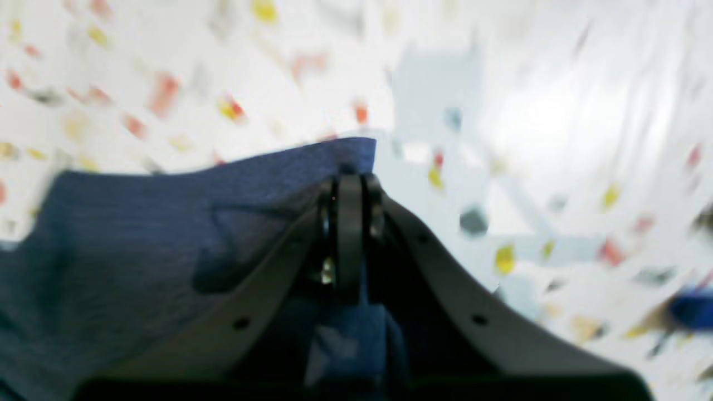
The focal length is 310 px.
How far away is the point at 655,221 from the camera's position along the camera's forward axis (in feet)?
0.514

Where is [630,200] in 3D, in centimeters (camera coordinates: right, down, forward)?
(14.1, 0.0, 15.6)

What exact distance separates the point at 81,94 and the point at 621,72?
0.275 metres

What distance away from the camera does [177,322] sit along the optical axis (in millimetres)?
148

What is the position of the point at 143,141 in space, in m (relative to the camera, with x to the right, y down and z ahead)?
(-0.111, -0.031, 0.158)

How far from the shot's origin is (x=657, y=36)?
0.148 meters

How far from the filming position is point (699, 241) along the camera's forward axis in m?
0.156

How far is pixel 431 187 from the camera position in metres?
0.157

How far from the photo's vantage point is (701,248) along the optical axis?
0.157m

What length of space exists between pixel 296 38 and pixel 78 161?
130 mm

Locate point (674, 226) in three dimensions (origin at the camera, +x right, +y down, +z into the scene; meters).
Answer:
(0.165, 0.014, 0.156)

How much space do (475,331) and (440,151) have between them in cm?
11.6

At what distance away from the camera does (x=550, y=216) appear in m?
0.158

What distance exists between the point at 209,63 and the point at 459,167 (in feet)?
0.453

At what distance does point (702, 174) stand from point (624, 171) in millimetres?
41

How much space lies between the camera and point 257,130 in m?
0.157

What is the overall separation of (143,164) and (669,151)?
27.0 cm

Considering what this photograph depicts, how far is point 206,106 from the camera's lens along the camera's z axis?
15.6 cm
